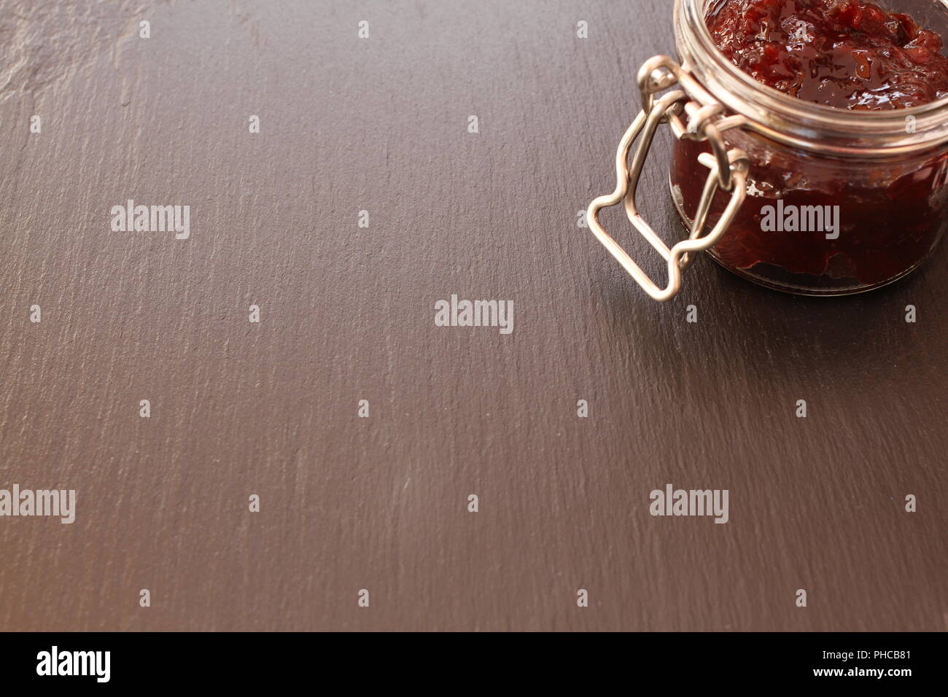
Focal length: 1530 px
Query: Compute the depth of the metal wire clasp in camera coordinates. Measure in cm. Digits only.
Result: 34.6
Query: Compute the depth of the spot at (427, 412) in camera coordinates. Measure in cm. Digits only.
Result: 37.0
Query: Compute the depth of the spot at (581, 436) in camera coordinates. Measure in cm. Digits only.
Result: 36.6
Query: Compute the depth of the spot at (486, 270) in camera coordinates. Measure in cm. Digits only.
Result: 39.2
